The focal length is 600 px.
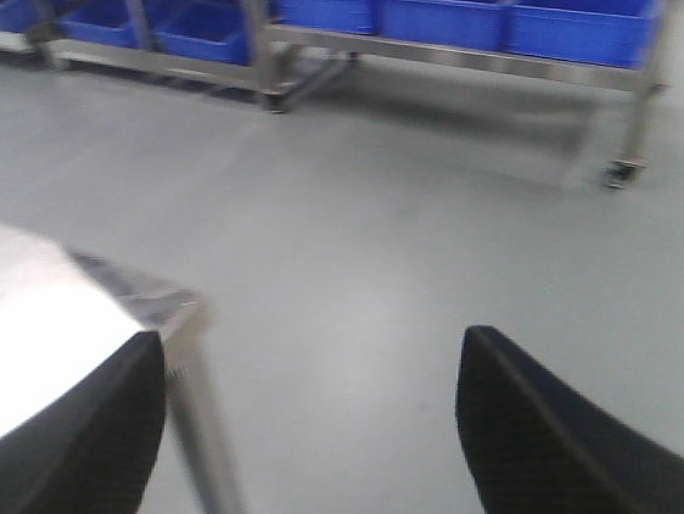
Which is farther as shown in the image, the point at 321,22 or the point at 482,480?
the point at 321,22

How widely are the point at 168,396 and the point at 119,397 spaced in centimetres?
51.4

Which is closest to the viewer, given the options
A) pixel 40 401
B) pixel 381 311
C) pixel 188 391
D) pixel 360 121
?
pixel 40 401

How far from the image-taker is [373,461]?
125.2cm

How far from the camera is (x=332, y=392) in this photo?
1.39m

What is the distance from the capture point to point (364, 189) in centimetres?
208.7

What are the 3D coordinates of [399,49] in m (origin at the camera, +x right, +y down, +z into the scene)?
(0.210, -0.755, 2.162)

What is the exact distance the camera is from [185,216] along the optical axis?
197.5 centimetres

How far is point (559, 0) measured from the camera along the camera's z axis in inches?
83.33

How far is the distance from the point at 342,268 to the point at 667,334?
83.1cm

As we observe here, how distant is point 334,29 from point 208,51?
24.18 inches

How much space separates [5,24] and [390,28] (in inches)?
75.07

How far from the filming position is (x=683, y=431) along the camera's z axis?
130.1cm

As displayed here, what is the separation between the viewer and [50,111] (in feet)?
8.73

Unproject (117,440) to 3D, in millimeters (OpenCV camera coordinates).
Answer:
(-34, 28, 92)

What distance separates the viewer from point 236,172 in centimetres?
219.5

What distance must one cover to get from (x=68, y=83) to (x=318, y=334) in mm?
2176

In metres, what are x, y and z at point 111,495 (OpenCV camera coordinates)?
(-0.034, 0.035, 0.091)

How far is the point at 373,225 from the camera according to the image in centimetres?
191.4

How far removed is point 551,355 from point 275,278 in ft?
2.44

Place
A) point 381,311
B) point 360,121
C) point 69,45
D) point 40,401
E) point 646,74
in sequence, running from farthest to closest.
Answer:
point 69,45 → point 360,121 → point 646,74 → point 381,311 → point 40,401

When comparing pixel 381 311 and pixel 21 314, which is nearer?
pixel 21 314

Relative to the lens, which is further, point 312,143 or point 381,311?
point 312,143
